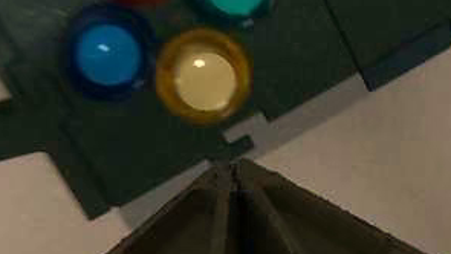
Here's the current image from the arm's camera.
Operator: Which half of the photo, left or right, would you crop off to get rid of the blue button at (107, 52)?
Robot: Left
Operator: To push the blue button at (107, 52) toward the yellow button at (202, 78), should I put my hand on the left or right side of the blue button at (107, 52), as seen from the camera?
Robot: Left
